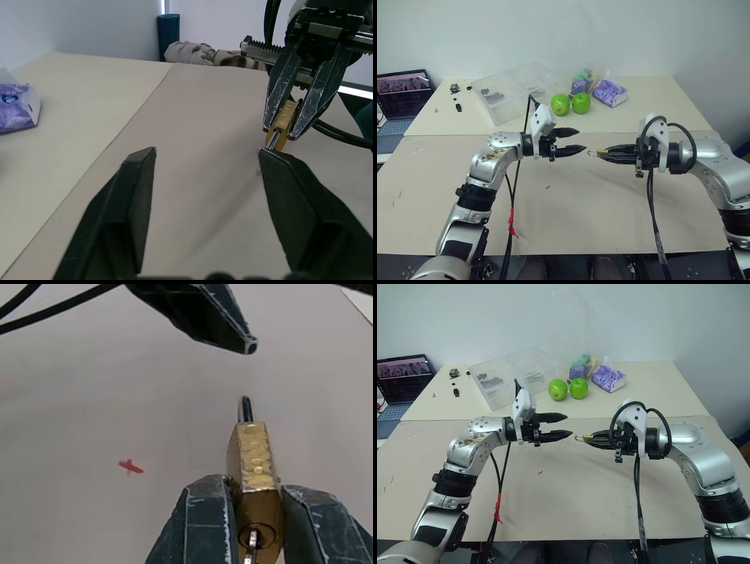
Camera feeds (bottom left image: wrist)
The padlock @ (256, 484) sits 9.4 centimeters from the camera.
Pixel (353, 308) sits 38.4 centimeters from the camera.
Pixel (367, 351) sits 34.7 centimeters from the camera.
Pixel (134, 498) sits 25.4 centimeters from the camera.
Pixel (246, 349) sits 13.6 centimeters from the camera.
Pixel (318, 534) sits 7.1 centimeters from the camera.
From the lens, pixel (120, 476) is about 26.3 centimeters away.
